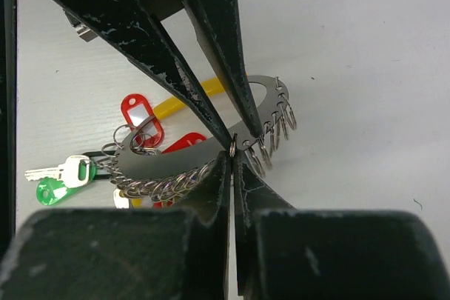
(1) How far should I advance the hand so its fingertips are level with the silvery crescent plate @ (185, 155) (mm)? Digits only.
Solution: 14
(2) can u tell if the silvery crescent plate @ (185, 155) is left or right of gripper
Solution: left
